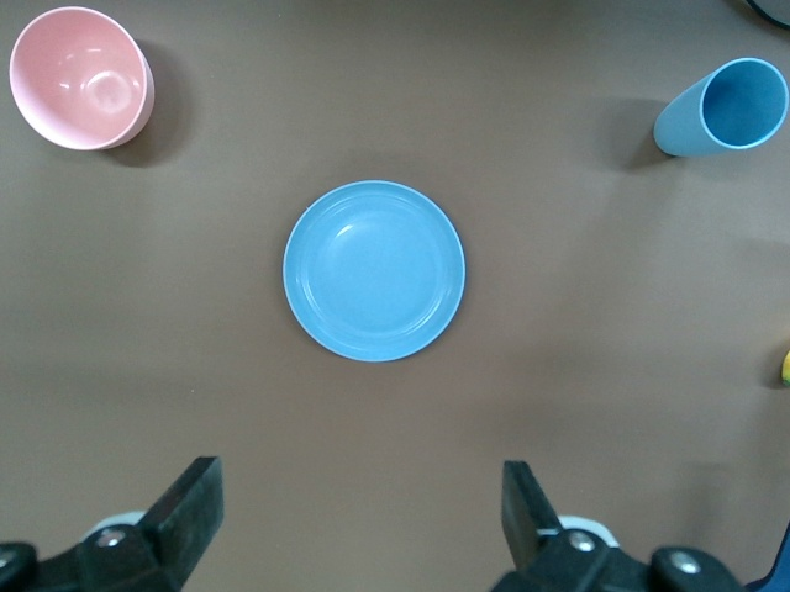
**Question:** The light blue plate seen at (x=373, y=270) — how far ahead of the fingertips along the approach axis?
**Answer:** 38.9 cm in the pointing direction.

